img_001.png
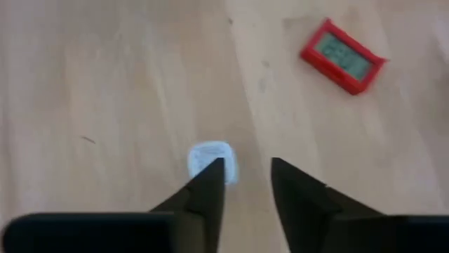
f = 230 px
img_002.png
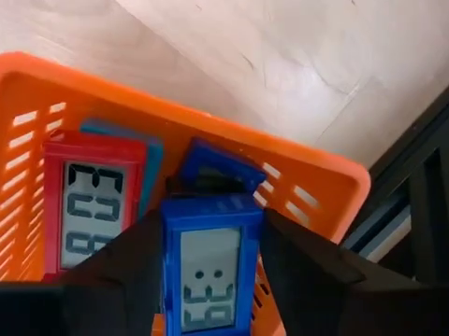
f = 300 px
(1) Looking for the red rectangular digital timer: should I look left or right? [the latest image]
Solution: left
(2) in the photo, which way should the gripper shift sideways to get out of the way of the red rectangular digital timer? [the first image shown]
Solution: left
